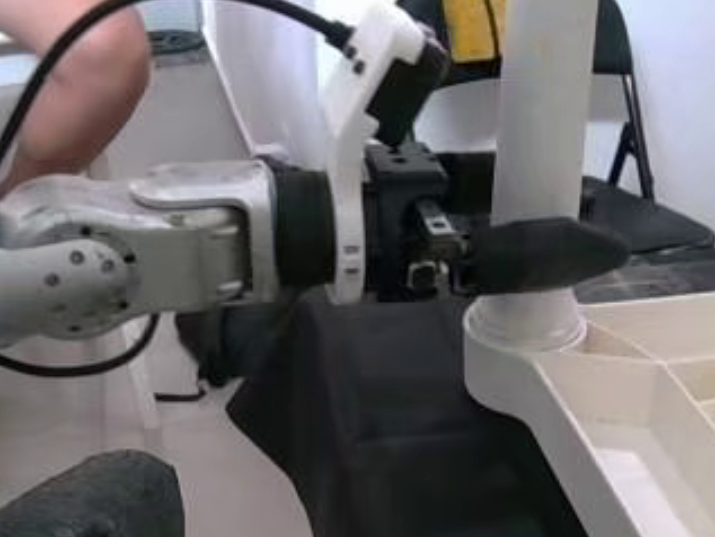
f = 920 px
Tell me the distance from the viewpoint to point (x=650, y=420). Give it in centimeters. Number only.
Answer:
38.1
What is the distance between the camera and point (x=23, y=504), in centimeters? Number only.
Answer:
8.0
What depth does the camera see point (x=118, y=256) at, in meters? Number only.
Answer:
0.334
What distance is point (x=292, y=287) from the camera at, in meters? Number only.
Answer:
0.363
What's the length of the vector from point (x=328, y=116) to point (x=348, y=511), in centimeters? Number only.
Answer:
16.7
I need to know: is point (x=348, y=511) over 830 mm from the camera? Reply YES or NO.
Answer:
NO.
